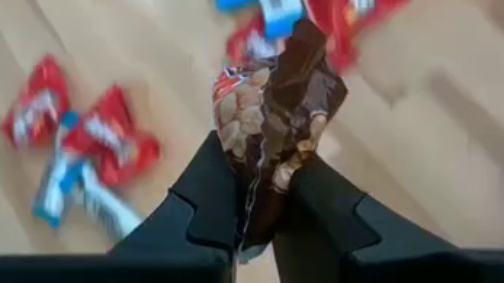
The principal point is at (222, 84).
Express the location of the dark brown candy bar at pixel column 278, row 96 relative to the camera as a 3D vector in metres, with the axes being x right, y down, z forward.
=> (0.011, 0.003, 0.085)
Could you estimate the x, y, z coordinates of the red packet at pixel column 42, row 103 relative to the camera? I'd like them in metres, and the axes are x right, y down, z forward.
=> (-0.151, 0.022, 0.406)
